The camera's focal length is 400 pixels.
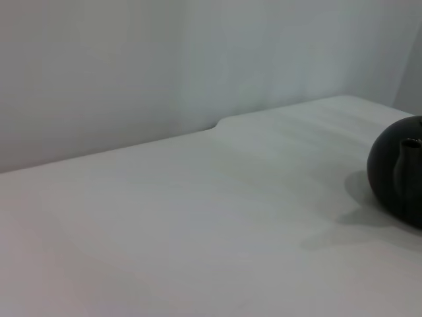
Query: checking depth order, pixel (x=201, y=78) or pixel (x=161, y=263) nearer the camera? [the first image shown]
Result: pixel (x=161, y=263)
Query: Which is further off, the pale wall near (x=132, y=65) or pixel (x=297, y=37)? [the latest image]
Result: pixel (x=297, y=37)
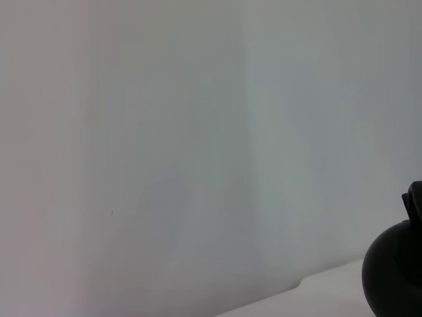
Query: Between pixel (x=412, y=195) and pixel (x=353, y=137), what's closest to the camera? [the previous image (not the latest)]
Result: pixel (x=412, y=195)
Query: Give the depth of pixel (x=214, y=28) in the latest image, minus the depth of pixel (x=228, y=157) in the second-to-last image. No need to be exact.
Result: 5 inches
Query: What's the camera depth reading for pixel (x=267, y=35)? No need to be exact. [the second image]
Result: about 25 inches
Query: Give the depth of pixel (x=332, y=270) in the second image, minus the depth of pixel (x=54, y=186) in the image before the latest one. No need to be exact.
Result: 14 inches
